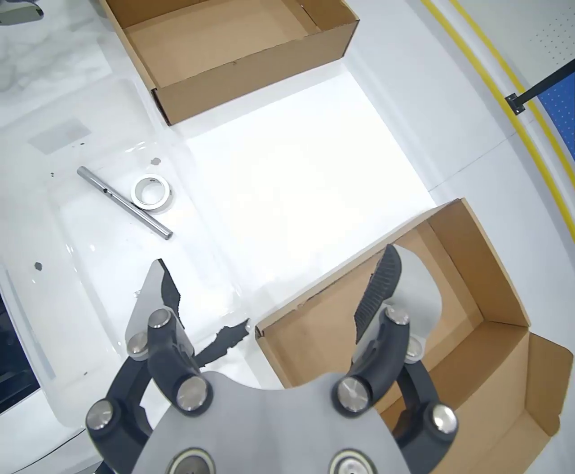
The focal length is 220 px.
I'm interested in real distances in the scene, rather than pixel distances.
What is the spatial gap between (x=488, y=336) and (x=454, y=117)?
139.4 cm

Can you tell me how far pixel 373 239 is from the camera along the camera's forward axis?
1.088 feet

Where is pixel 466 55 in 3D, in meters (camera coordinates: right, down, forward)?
(1.143, -1.148, 1.182)

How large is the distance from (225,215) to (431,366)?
0.37 meters

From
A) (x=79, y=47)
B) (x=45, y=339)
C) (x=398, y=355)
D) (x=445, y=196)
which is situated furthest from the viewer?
(x=445, y=196)

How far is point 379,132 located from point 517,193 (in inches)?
57.50

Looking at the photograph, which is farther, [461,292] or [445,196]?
[445,196]

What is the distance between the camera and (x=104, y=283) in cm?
26.9

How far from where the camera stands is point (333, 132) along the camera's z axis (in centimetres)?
35.1

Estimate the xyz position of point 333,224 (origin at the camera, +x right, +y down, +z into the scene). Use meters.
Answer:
(0.078, -0.022, 0.326)

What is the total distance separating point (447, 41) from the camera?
1213mm

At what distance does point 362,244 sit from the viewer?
0.33 metres

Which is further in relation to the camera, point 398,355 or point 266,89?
point 266,89

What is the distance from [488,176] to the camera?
1.15m

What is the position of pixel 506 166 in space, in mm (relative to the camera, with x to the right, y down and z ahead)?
(1334, -443, 1180)

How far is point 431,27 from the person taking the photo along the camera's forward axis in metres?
1.21

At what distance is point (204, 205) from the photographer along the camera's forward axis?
30.2 centimetres

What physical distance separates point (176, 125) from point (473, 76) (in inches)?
72.48

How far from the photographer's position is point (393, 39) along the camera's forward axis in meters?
1.17

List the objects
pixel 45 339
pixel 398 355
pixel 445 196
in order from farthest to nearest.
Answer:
pixel 445 196
pixel 45 339
pixel 398 355

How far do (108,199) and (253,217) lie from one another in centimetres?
19.6

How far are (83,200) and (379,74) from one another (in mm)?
1462

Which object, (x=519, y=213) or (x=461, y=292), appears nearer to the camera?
(x=461, y=292)
